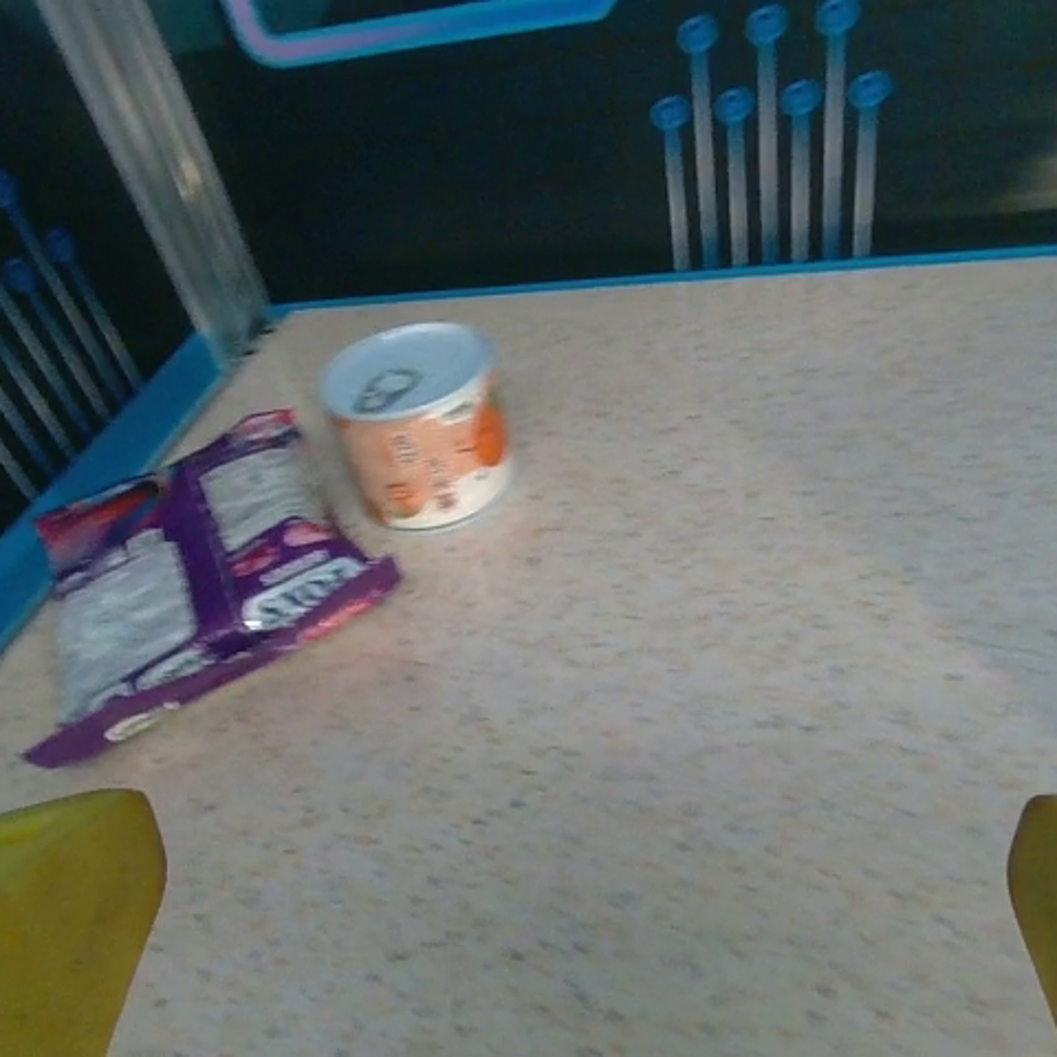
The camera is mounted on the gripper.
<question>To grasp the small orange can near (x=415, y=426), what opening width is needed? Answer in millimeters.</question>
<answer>68mm wide.</answer>
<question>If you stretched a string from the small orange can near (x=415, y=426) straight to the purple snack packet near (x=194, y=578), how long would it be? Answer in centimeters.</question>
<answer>roughly 10.3cm</answer>
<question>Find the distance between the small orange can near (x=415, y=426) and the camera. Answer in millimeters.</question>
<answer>The small orange can near (x=415, y=426) sits about 340mm away.</answer>
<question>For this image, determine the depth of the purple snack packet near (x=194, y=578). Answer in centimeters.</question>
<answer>33.0cm.</answer>
